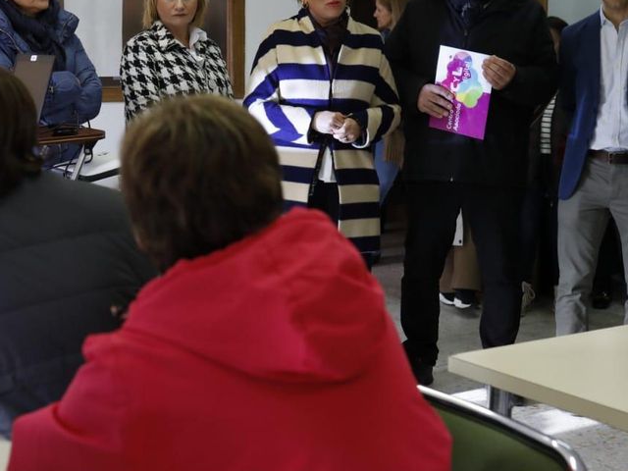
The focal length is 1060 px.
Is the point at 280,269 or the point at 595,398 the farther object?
the point at 595,398

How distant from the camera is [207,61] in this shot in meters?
3.80

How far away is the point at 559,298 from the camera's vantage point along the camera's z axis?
4.17 m

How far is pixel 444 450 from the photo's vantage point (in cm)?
130

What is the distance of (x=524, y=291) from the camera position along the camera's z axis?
18.8 ft

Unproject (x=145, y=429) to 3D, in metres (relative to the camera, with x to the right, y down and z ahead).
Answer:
(-0.18, 0.21, 1.14)

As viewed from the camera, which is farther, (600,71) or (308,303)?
(600,71)

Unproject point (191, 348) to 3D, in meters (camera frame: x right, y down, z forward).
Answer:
(-0.13, 0.12, 1.15)

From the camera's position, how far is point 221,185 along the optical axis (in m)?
1.23

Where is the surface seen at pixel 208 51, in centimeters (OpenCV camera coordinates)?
(-38, -67, 384)

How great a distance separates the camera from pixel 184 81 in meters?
3.67

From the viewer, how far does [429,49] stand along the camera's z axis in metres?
3.89

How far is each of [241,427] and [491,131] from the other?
285cm

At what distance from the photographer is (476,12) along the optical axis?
12.6 ft

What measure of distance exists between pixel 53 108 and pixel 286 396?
100 inches

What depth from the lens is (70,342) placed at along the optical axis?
5.20 ft

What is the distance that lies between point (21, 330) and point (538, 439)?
2.51 feet

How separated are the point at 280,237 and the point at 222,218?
0.08 metres

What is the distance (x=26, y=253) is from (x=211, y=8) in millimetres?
4752

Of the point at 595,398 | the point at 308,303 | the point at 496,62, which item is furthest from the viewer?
the point at 496,62

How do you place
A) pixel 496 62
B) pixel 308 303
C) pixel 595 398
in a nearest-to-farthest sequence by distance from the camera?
pixel 308 303 → pixel 595 398 → pixel 496 62

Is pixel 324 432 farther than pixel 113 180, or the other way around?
pixel 113 180

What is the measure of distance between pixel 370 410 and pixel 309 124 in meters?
2.54
